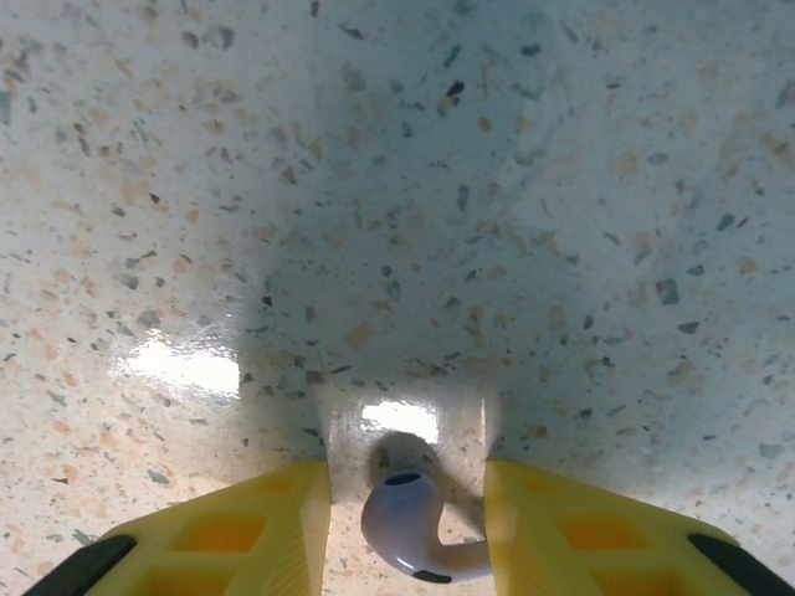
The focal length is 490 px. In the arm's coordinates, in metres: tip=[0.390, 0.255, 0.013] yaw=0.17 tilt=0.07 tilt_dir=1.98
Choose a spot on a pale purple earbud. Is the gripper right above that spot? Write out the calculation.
Pale purple earbud: pixel (404, 528)
Where the gripper would land: (406, 483)
Offset right in the image ~ 0.000 m
Offset up in the image ~ 0.000 m
Image right, in the arm's axes = (cos(yaw), sin(yaw)) = (cos(0.17), sin(0.17)) = (0.986, 0.169)
Image up, in the arm's axes = (-sin(yaw), cos(yaw)) = (-0.169, 0.986)
Move = offset right * image right + offset up * image up = 0.000 * (0.986, 0.169) + 0.000 * (-0.169, 0.986) = (0.000, 0.000) m
New position = tip + move = (0.390, 0.255) + (0.000, 0.000) = (0.390, 0.255) m
Length of the move = sqrt(0.000**2 + 0.000**2) = 0.000 m
Lined up (within 0.02 m)? 0.000 < 0.02, so yes
